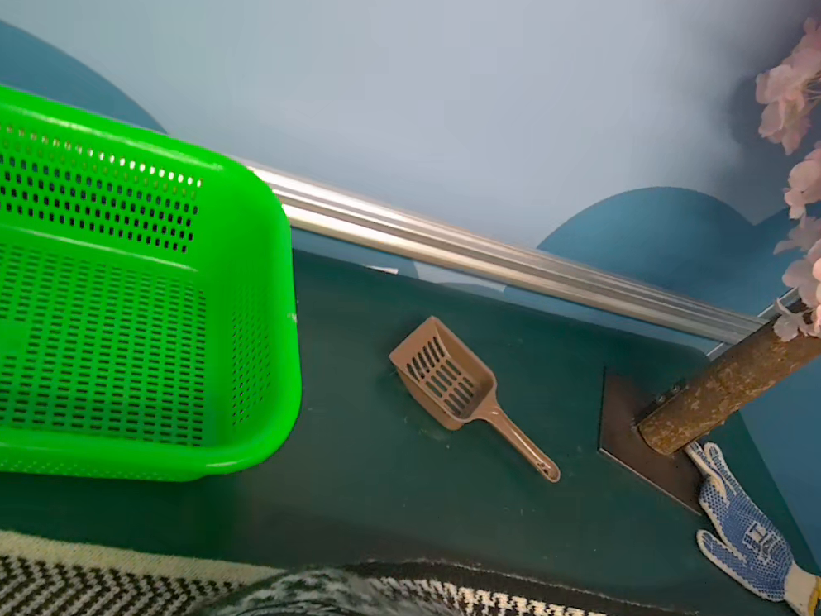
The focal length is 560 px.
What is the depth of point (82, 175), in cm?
40.5
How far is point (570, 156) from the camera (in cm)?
53.0
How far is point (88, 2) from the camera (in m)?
0.387
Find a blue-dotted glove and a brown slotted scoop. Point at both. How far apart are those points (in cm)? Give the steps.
Blue-dotted glove: pixel (751, 552), depth ≈ 60.1 cm
Brown slotted scoop: pixel (449, 380), depth ≈ 53.2 cm
Offset across the image ≈ 37.9 cm
Depth offset = 60.1 − 53.2 = 6.9 cm
Total distance = √(offset across the image² + depth offset²) = √(37.9² + 6.9²) = 38.5 cm
